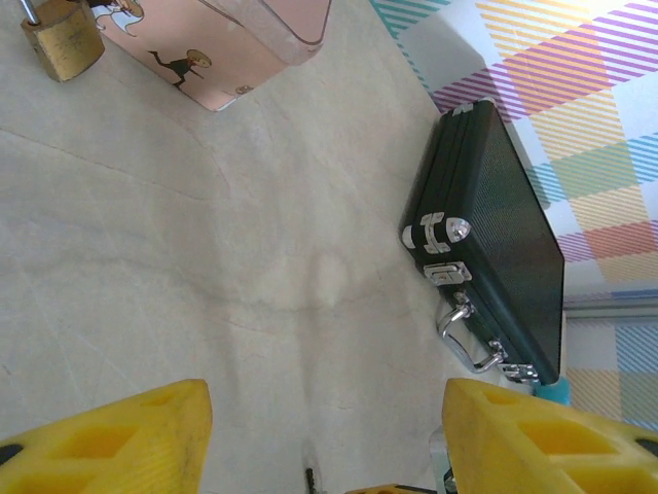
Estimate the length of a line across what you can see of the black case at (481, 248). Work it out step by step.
Physical span ≈ 33.6 cm
Edges: (433, 129), (537, 386)
Span in pixels = √((537 - 433)² + (386 - 129)²) = 277 px
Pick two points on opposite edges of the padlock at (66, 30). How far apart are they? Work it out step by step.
Physical span ≈ 2.9 cm
Edges: (33, 48), (92, 18)
Span in pixels = √((92 - 33)² + (48 - 18)²) = 66 px
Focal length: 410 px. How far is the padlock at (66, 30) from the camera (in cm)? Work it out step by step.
Distance = focal length × physical span / span in pixels = 410 × 2.9 / 66 = 18.0 cm
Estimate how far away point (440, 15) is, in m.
0.433
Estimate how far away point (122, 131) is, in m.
0.206
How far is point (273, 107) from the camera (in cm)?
28.9
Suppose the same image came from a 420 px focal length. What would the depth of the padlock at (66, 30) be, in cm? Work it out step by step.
Distance = focal length × physical span / span in pixels = 420 × 2.9 / 66 = 18.5 cm
